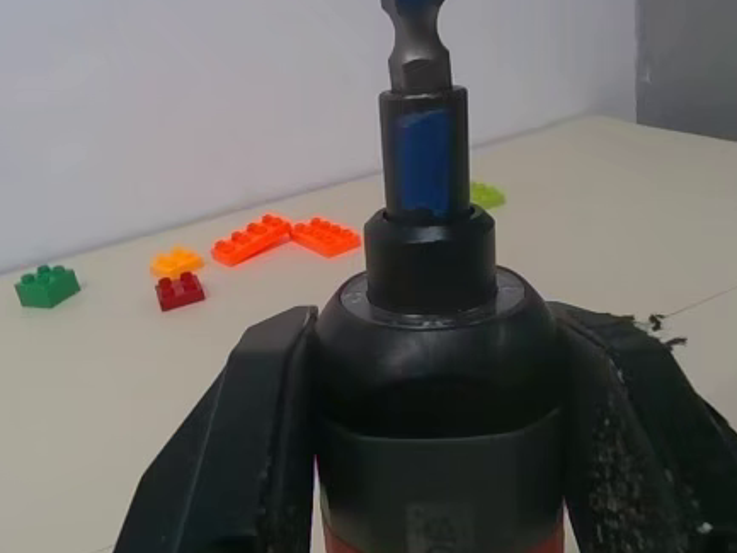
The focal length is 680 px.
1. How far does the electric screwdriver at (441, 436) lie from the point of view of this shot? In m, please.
Estimated at 0.078 meters.
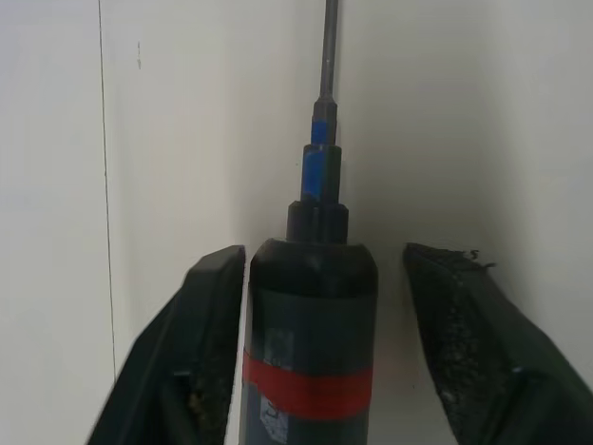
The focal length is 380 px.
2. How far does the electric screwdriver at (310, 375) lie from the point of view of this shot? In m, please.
Estimated at 0.082 meters.
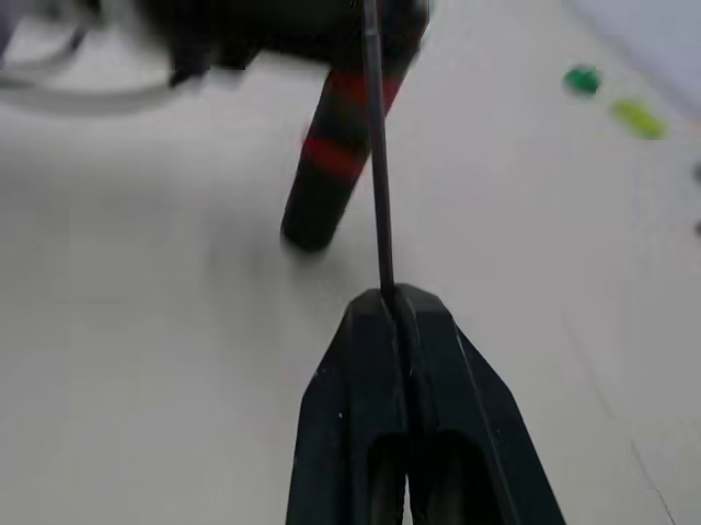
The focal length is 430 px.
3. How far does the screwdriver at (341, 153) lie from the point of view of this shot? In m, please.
Estimated at 0.193 meters.
